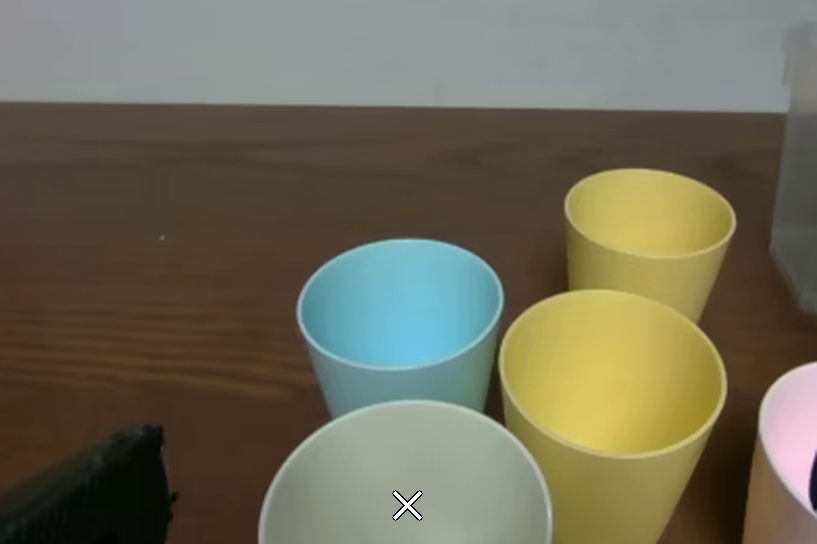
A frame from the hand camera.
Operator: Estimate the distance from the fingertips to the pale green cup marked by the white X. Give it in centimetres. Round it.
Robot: Roughly 14 cm
